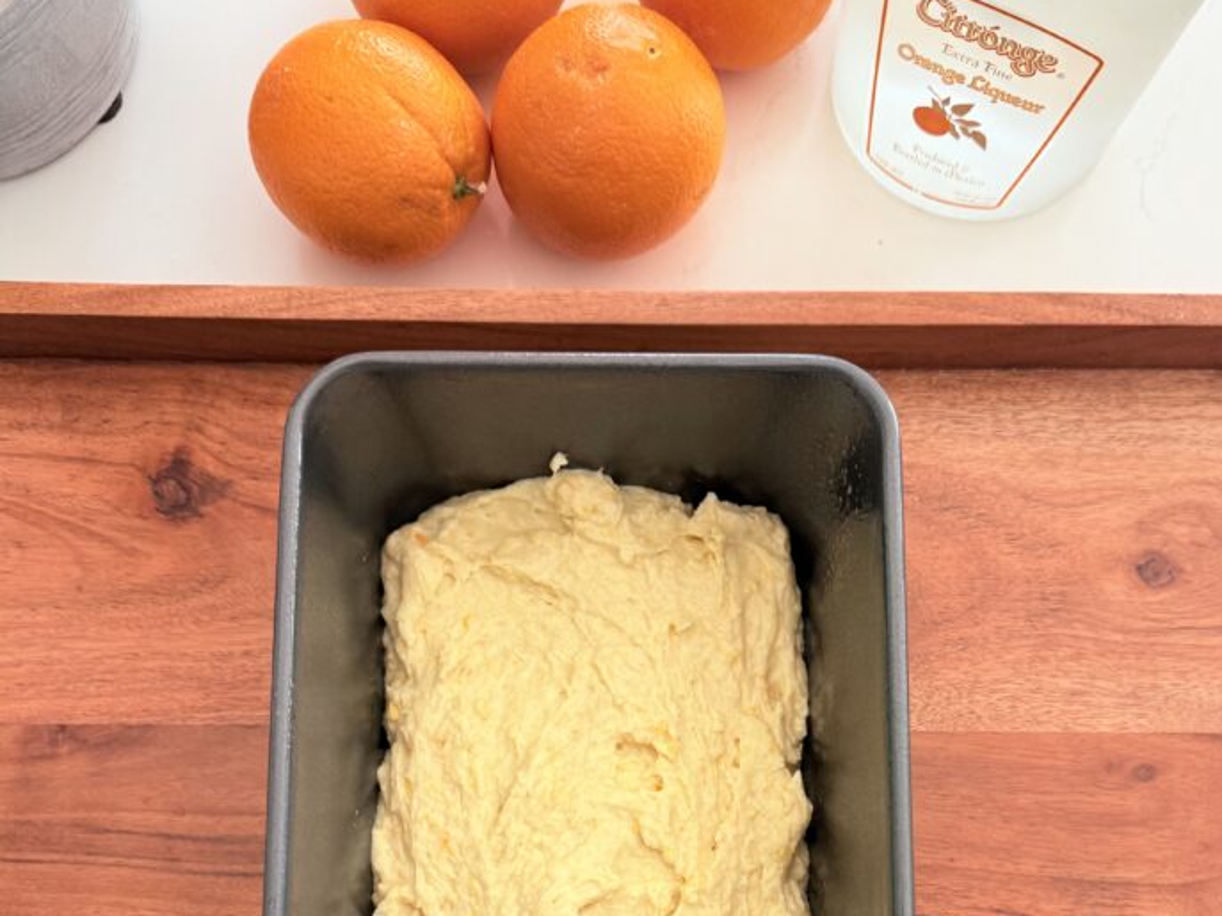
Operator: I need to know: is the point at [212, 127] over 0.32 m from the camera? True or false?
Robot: true
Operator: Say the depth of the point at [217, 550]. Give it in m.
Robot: 0.595 m
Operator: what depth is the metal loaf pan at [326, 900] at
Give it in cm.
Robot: 54.1 cm
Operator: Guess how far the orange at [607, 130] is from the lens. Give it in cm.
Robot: 57.8 cm
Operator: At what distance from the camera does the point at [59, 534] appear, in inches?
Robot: 23.5 in
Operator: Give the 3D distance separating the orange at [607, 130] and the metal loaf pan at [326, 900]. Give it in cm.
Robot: 20.0 cm
